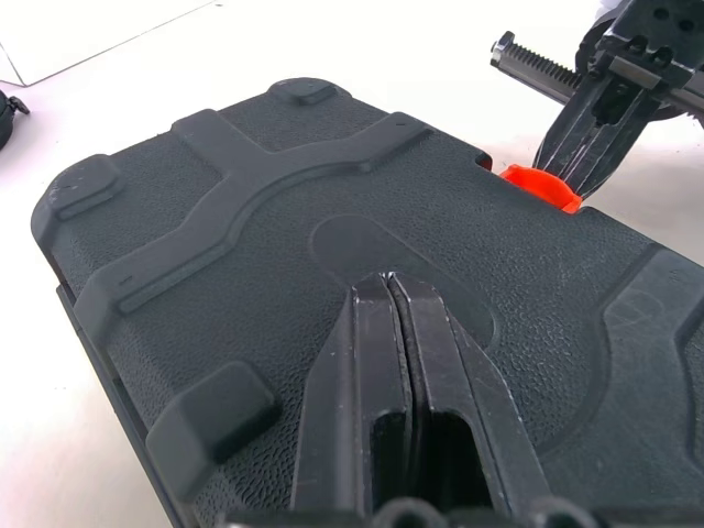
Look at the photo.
> How far is point (270,505) from me, looking through this camera? No need to be exact.
8 cm
> How far is point (424,255) from me, looking through this camera? No need to be exact.
13 cm
> How far is point (587,265) from me, looking through this camera? No need to be exact.
12 cm
> How far is point (64,220) from me, looking through this camera? No need to be exact.
14 cm
> How far is point (284,132) from me, looking through this camera? No need to be exact.
17 cm
> How far is point (671,493) from me, looking through this camera? No need to be exact.
9 cm
> the camera and point (230,114) less than 8 cm apart? Return a boolean.
false
> So how far is point (284,132) from point (64,220)? No need to be exact.
8 cm
